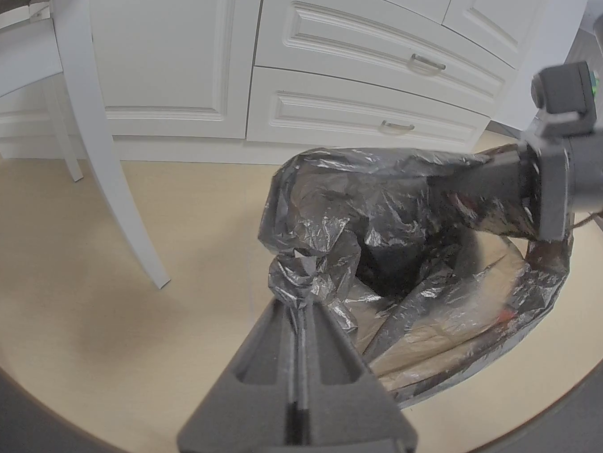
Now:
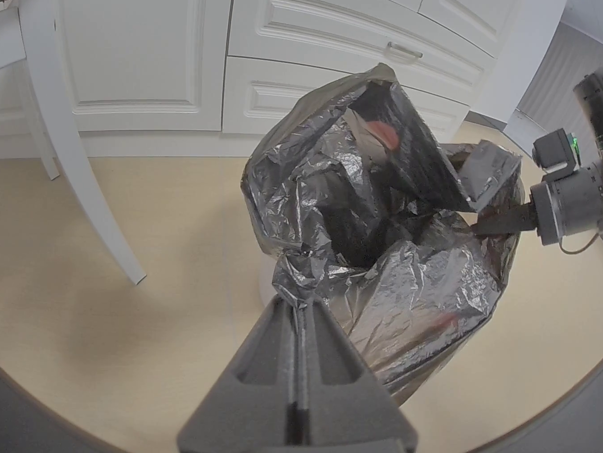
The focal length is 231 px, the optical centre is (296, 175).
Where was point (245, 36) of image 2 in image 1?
[272, 47]
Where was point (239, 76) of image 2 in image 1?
[265, 86]
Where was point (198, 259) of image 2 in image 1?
[222, 266]
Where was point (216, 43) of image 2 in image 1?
[243, 53]
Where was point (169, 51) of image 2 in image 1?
[196, 60]
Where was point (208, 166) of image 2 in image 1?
[231, 173]
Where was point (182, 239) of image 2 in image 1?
[206, 245]
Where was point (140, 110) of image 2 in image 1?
[166, 116]
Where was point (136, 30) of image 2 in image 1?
[164, 38]
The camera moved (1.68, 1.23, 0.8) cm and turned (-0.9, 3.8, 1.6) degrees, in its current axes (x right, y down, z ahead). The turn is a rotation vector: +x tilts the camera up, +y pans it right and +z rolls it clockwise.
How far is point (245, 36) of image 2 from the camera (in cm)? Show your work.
In image 1: (272, 47)
Lens distortion: too large to triangulate
Estimated depth ≈ 39.6 cm
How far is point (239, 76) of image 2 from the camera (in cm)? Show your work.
In image 1: (265, 86)
Lens distortion: small
With the camera's turn undone = (265, 86) rotated by (0.9, -3.8, -1.6) degrees = (246, 82)
Disparity in x = 246 - 239 = 7 px, too small to triangulate
Estimated depth ≈ 44.9 cm
